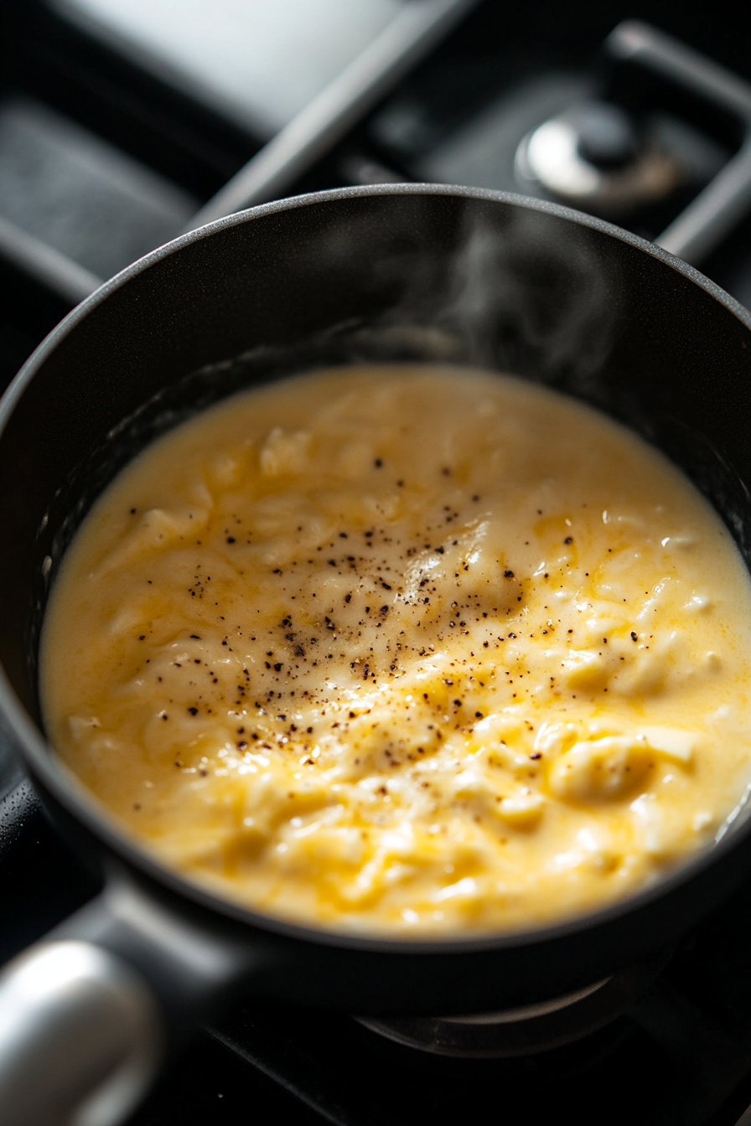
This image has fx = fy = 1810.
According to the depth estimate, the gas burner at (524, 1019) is 44.8 centimeters from the camera.
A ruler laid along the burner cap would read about 5.6 centimeters.
